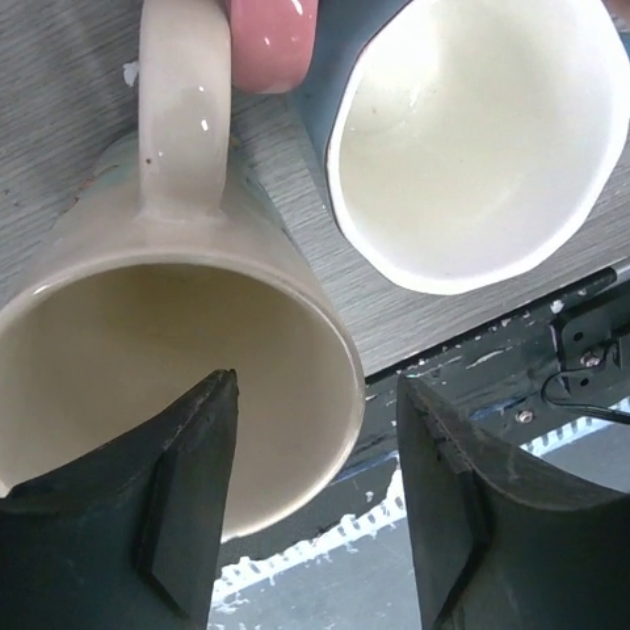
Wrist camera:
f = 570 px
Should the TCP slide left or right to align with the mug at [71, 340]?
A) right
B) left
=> B) left
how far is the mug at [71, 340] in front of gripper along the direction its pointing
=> 0.7 inches
